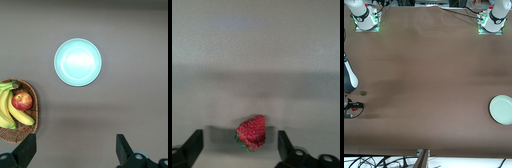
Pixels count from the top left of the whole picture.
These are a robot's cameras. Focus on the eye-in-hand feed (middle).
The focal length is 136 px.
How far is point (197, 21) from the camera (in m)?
0.138
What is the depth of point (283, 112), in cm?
15.0
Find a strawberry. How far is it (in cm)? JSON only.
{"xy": [251, 133], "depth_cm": 13.1}
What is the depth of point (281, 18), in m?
0.135
